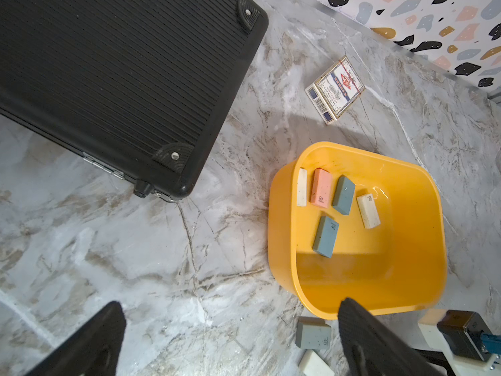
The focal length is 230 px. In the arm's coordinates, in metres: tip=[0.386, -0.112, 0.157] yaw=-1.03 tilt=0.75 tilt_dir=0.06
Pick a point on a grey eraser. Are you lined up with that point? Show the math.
Grey eraser: pixel (314, 330)
Spot straight below the gripper: (174, 262)
Offset right in the image ≈ 0.163 m
Offset up in the image ≈ -0.079 m
Image right, in the arm's axes = (cos(yaw), sin(yaw)) = (cos(-1.03), sin(-1.03)) = (0.515, -0.857)
Image up, in the arm's axes = (-sin(yaw), cos(yaw)) = (0.857, 0.515)
Move = offset right · image right + offset up · image up = 0.163 · (0.515, -0.857) + (-0.079) · (0.857, 0.515) = (0.016, -0.180) m
New position = tip + move = (0.386, -0.112) + (0.016, -0.180) = (0.402, -0.292) m
Distance to move = √(0.016² + (-0.180)²) = 0.181 m
Lined up (within 0.02 m)? 0.181 ≥ 0.02, so no
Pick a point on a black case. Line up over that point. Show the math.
Black case: pixel (111, 60)
Spot straight below the gripper: (174, 262)
Offset right in the image ≈ -0.064 m
Offset up in the image ≈ 0.148 m
Image right, in the arm's axes = (cos(yaw), sin(yaw)) = (cos(-1.03), sin(-1.03)) = (0.515, -0.857)
Image up, in the arm's axes = (-sin(yaw), cos(yaw)) = (0.857, 0.515)
Move = offset right · image right + offset up · image up = -0.064 · (0.515, -0.857) + 0.148 · (0.857, 0.515) = (0.094, 0.131) m
New position = tip + move = (0.386, -0.112) + (0.094, 0.131) = (0.480, 0.019) m
Distance to move = √(0.094² + 0.131²) = 0.161 m
Lined up already (within 0.02 m)? 0.161 ≥ 0.02, so no
